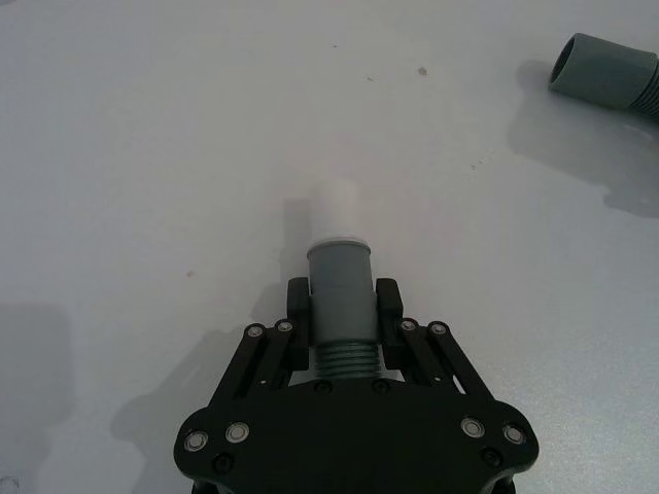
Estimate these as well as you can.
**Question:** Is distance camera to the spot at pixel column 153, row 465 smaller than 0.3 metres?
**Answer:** Yes

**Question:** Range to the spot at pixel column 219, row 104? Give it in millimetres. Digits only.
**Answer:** 203

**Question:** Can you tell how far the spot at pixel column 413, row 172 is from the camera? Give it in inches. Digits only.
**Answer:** 7.6

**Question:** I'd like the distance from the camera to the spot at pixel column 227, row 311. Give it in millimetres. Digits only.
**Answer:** 168

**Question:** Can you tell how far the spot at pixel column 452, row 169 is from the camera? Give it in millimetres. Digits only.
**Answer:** 197

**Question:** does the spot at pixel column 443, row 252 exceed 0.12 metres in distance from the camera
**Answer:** Yes

